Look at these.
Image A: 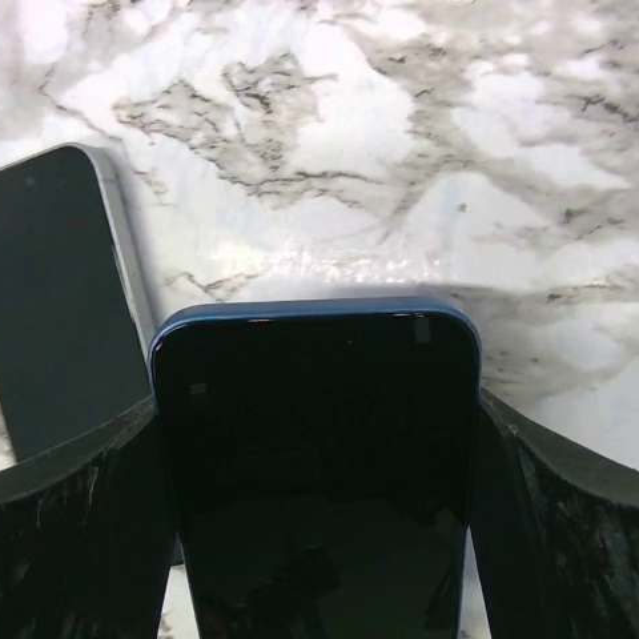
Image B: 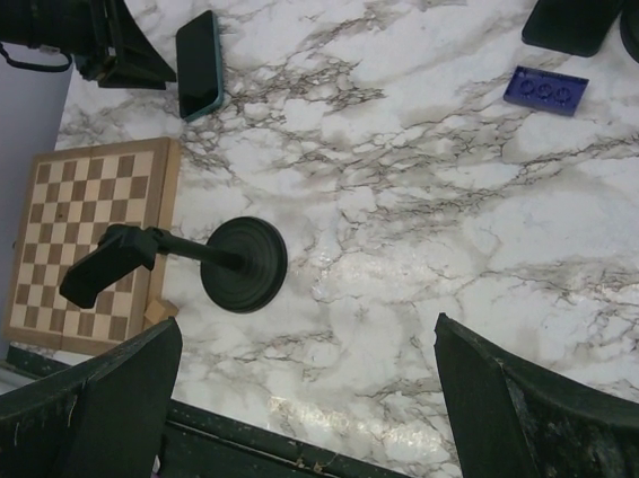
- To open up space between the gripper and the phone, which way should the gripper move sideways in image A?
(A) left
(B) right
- B
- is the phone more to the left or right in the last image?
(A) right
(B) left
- A
